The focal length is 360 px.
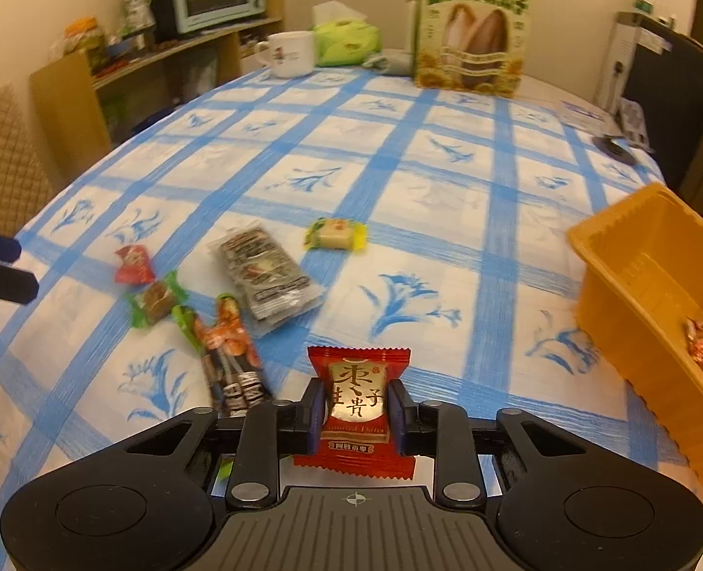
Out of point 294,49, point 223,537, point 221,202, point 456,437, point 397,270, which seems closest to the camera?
point 223,537

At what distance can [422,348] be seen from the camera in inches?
7.92

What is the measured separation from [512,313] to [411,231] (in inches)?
3.87

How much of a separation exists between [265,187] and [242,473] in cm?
28.7

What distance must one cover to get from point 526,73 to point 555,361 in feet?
3.91

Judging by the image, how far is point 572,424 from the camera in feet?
0.54

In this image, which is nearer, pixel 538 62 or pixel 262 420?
pixel 262 420

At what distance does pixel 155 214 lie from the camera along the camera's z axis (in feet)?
0.96

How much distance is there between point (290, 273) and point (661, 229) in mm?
334

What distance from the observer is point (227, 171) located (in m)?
0.34

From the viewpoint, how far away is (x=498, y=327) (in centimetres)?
21.1

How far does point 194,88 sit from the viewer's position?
1103mm

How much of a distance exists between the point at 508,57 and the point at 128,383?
66.0 cm

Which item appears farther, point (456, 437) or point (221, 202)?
point (221, 202)

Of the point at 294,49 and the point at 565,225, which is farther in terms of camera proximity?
the point at 294,49

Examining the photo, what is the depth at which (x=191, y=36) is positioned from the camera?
2.869 feet

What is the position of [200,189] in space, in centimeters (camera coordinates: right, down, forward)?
(-14.4, -9.2, 31.5)

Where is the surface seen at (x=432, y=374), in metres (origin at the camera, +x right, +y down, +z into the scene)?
(0.044, 0.049, 0.190)

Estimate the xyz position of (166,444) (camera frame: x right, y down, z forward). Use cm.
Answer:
(-4.5, 3.8, 7.3)

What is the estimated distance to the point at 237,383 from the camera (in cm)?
16.2

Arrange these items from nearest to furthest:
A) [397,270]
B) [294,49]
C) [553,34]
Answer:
[397,270], [294,49], [553,34]

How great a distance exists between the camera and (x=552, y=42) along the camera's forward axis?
0.85m

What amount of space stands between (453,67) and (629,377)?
526 millimetres
